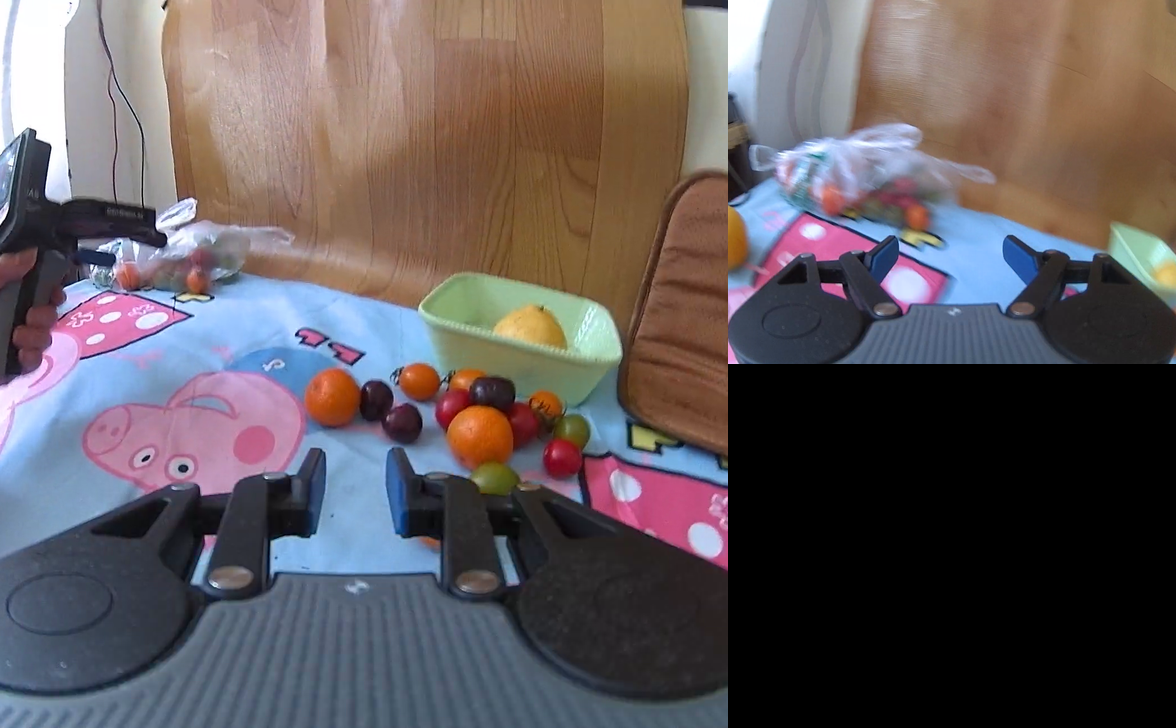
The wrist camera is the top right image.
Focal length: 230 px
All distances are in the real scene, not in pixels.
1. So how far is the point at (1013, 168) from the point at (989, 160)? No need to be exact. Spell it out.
Four centimetres.
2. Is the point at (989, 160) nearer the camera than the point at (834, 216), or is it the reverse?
The point at (834, 216).
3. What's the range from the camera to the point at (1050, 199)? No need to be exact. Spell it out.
Thirty-eight centimetres.
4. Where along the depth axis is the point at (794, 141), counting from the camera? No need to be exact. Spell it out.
Forty-four centimetres.
